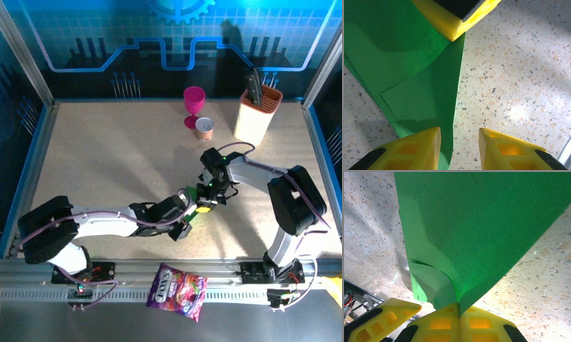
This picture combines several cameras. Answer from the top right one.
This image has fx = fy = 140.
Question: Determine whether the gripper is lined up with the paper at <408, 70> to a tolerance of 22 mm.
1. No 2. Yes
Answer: 1.

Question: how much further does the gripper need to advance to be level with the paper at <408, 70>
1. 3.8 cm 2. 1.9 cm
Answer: 1.

